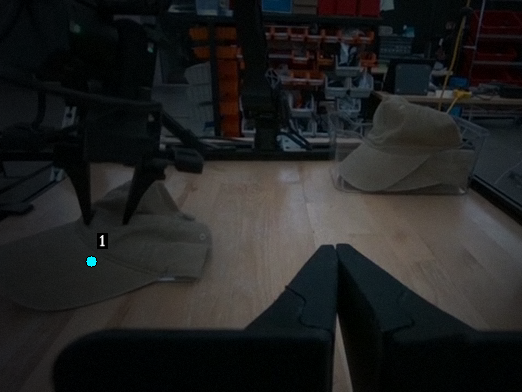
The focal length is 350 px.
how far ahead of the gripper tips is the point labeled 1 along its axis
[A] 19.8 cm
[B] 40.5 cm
A
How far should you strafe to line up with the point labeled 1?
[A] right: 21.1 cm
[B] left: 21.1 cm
B
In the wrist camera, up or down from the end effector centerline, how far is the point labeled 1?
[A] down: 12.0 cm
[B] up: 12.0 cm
A
